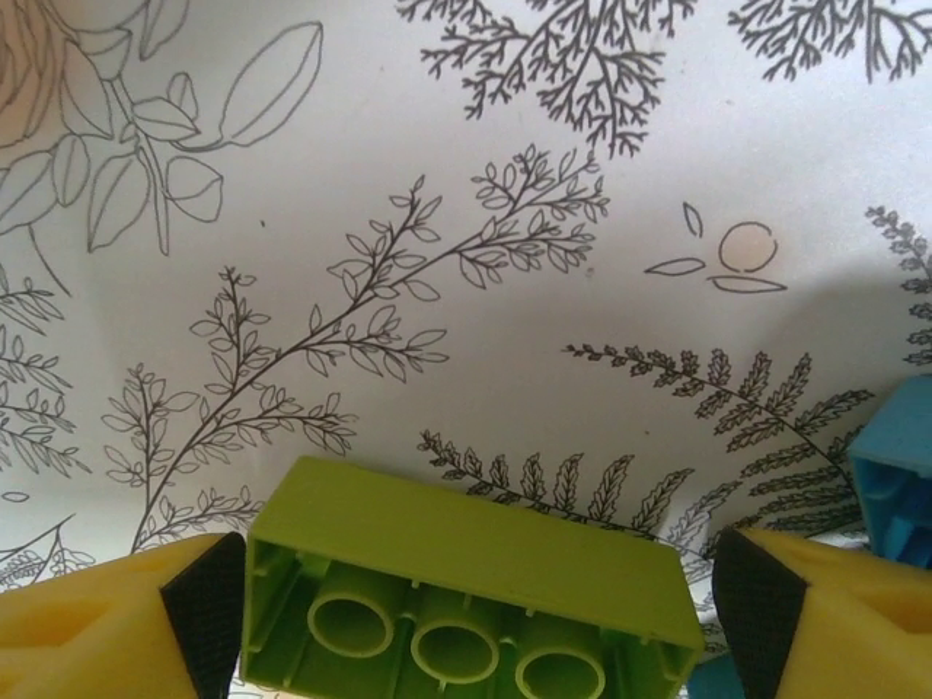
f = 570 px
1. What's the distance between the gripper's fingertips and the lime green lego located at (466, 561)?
Roughly 14 mm.
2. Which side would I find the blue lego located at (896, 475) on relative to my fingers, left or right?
I'd say right.
